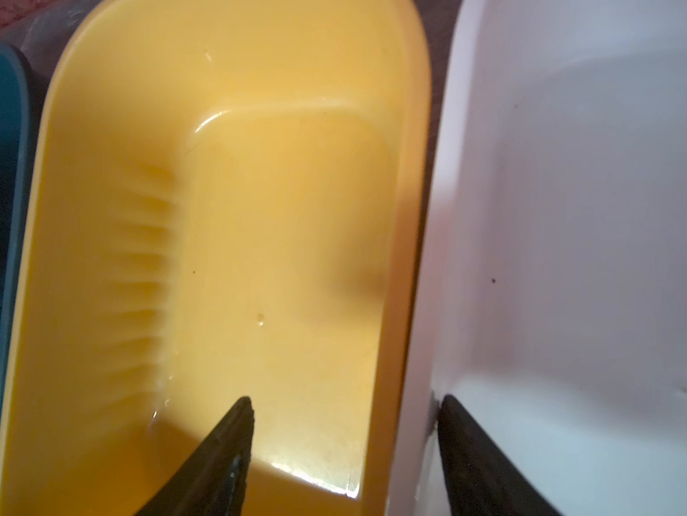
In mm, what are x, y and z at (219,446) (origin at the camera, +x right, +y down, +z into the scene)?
(-31, 44, 73)

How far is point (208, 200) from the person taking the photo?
0.537 feet

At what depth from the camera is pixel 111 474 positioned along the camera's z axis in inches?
6.14

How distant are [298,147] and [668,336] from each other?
6.34 inches

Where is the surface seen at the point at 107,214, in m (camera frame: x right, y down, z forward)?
(-0.123, -0.021, 0.148)

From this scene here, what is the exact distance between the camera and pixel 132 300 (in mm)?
164

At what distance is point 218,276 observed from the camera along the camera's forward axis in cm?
16.1

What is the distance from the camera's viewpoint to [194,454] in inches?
2.81

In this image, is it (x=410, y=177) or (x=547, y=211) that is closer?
(x=410, y=177)

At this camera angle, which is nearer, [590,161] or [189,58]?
[590,161]

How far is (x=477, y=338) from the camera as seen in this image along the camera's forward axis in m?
0.120

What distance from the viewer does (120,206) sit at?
153 millimetres

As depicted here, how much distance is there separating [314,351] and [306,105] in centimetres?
11.3

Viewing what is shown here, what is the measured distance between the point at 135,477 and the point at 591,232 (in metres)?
0.246

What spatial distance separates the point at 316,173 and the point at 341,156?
0.048ft

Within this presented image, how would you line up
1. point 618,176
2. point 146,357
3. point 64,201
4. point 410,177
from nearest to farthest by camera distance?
point 410,177, point 618,176, point 64,201, point 146,357

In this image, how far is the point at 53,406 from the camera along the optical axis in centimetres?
13.9

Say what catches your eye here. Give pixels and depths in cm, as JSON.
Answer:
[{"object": "mustard yellow plastic tub", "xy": [246, 224], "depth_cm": 15.5}, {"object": "white plastic tub", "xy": [603, 224], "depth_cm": 10.8}]
